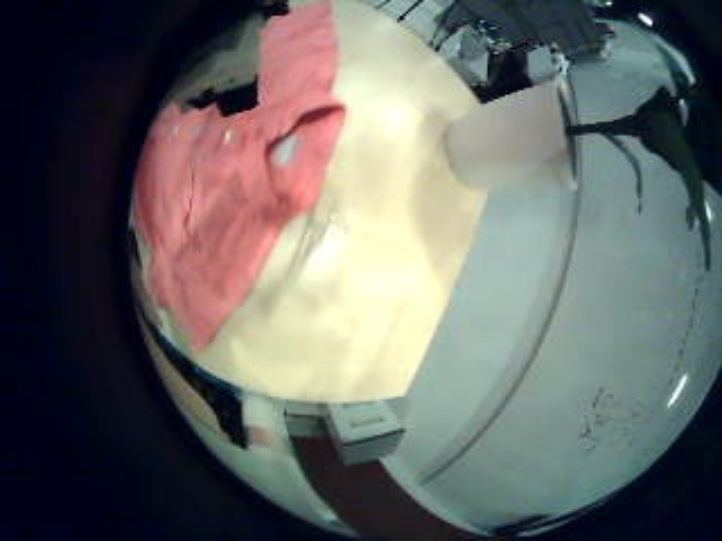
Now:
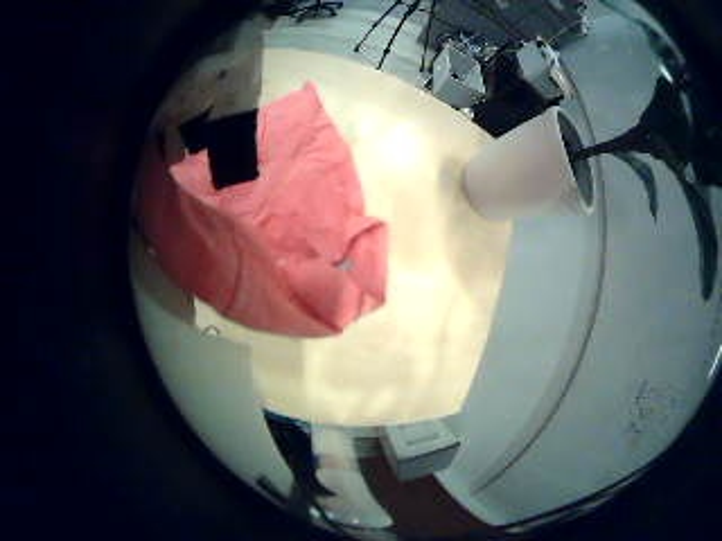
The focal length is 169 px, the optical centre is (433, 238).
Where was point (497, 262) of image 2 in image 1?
[464, 232]
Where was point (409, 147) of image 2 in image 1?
[398, 87]
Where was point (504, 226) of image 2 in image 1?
[477, 197]
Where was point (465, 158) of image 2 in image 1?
[452, 116]
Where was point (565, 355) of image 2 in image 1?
[517, 346]
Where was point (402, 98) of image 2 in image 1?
[405, 45]
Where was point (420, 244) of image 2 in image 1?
[386, 186]
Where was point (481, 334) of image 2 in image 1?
[436, 307]
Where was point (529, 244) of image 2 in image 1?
[495, 232]
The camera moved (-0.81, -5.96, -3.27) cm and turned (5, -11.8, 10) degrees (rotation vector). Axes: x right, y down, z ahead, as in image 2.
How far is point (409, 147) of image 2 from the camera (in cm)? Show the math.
In image 1: (398, 87)
Lens distortion: too large to triangulate
Depth by eye ≈ 29.3 cm
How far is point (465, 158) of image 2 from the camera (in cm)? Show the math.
In image 1: (452, 116)
Lens distortion: too large to triangulate
Depth by eye ≈ 35.4 cm
